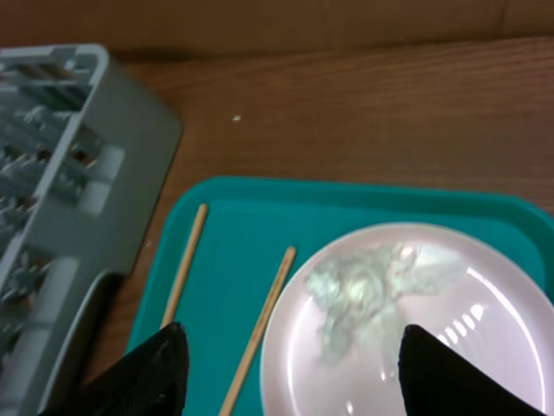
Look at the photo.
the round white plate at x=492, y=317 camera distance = 23.6 cm
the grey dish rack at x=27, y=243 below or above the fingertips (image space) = above
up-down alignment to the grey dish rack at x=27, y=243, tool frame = down: 5.7 cm
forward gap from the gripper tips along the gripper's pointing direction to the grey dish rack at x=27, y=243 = 14.6 cm
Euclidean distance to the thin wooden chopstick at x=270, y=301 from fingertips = 19.3 cm
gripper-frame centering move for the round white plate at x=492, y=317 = right: 12.6 cm; down: 9.0 cm
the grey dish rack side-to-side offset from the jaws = left: 18.1 cm
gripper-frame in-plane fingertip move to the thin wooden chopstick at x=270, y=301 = left: 1.7 cm; down: 11.2 cm
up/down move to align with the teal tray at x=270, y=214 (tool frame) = down: 6.5 cm
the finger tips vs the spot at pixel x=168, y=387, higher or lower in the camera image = higher
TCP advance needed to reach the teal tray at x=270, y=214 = 21.1 cm
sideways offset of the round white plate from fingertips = right: 12.6 cm
